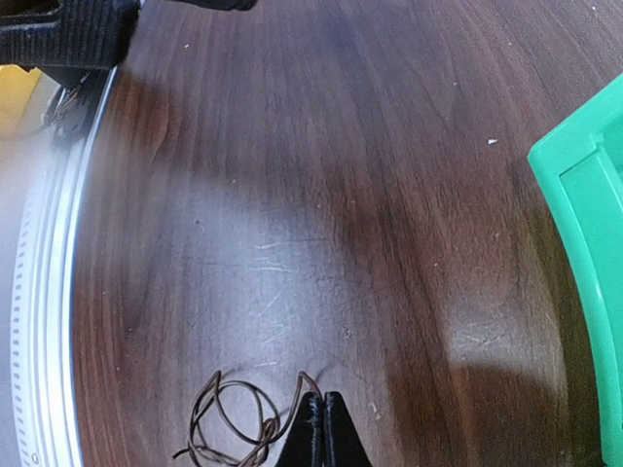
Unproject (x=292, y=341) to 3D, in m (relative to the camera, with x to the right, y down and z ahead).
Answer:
(-0.010, 0.048, 0.140)

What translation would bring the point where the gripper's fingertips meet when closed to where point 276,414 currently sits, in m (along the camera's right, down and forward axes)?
(-0.019, 0.028, 0.040)

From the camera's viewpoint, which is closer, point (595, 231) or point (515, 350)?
point (595, 231)

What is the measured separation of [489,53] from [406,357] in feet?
0.532

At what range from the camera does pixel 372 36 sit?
0.573ft

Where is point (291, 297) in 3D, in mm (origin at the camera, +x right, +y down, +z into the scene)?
(-11, 29, 145)

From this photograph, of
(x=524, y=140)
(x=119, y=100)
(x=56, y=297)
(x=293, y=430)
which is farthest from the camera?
(x=119, y=100)

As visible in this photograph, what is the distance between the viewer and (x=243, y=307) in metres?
0.151

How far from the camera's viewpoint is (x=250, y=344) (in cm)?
14.5

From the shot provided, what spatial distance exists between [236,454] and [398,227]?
133mm

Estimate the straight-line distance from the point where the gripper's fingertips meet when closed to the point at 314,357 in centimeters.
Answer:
4.2

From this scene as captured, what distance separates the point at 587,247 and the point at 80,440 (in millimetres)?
309

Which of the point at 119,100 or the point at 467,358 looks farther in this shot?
the point at 119,100

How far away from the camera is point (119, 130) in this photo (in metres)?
0.231

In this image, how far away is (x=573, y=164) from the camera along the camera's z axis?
0.085m

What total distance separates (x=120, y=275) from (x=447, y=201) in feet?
0.633

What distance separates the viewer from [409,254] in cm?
13.4

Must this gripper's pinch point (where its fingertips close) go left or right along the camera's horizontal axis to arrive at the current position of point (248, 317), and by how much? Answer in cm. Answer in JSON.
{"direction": "left", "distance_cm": 3.3}

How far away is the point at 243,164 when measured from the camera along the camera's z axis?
17.5 cm

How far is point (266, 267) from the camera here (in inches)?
6.05

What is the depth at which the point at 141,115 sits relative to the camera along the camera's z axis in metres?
0.225

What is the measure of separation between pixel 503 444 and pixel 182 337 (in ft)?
0.525

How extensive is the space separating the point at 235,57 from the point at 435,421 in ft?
0.803

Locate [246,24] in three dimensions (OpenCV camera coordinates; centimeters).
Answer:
(-5.4, -15.9, 21.7)

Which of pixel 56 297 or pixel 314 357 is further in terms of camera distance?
pixel 56 297

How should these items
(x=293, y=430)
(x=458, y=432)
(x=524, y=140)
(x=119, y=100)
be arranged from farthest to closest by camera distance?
1. (x=119, y=100)
2. (x=524, y=140)
3. (x=458, y=432)
4. (x=293, y=430)

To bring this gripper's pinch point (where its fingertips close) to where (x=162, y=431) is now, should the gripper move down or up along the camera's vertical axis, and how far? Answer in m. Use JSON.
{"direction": "down", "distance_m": 0.056}
